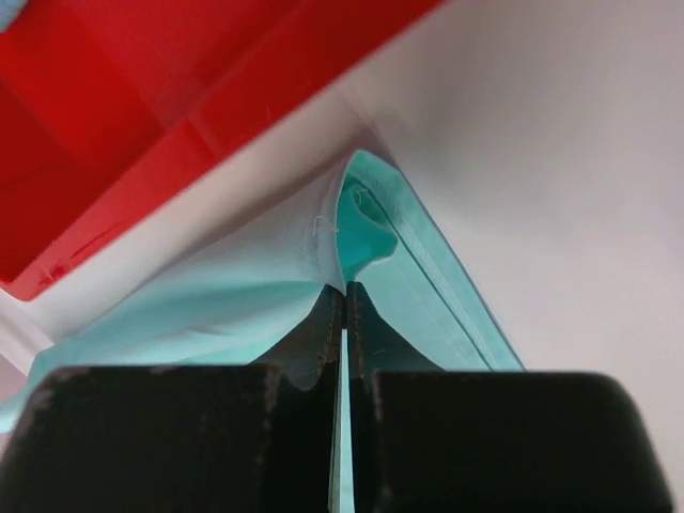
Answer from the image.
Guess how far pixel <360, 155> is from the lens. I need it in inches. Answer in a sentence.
Pixel <360, 155> appears at a camera distance of 6.7 in.

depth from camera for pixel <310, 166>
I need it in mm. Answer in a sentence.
From the lens, pixel <310, 166> is about 193 mm away.

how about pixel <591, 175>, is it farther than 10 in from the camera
nope

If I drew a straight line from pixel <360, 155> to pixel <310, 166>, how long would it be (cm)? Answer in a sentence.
The estimated distance from pixel <310, 166> to pixel <360, 155> is 3.2 cm.

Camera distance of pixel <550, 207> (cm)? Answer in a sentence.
Relative to the camera, pixel <550, 207> sits at a depth of 15.5 cm.

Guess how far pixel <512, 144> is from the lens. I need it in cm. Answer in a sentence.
The range from the camera to pixel <512, 144> is 14.9 cm.

